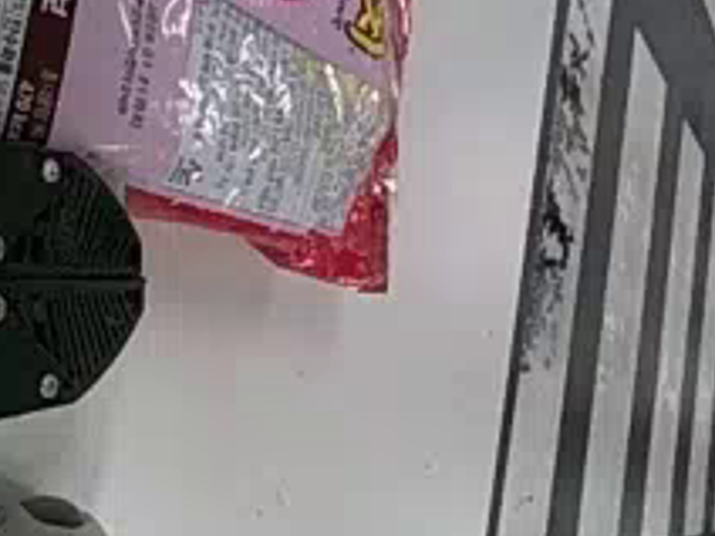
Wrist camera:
1. how far apart the pink bag @ (133, 75) and point (483, 510)
A) 63.8cm
B) 37.8cm
B) 37.8cm
2. Quick one: the pink bag @ (133, 75) or point (139, 399), which is farther out from the camera?
A) point (139, 399)
B) the pink bag @ (133, 75)
A) point (139, 399)
3. Does point (483, 510) sit beyond the 30cm mark from the camera?
A) Yes
B) No
A) Yes
4. How far away does point (413, 106) sit from the point where this was shot?
A) 11.9cm
B) 21.5cm
C) 70.7cm
D) 39.0cm
D) 39.0cm
5. point (217, 382) vs point (686, 116), which is further away
A) point (686, 116)
B) point (217, 382)
A) point (686, 116)
6. checking depth order, point (571, 21) or point (52, 72) nearer the camera?
A) point (571, 21)
B) point (52, 72)
B) point (52, 72)
7. How far off is point (52, 72) from point (571, 21)?
A) 128.2cm
B) 29.4cm
C) 268.0cm
D) 61.4cm
C) 268.0cm
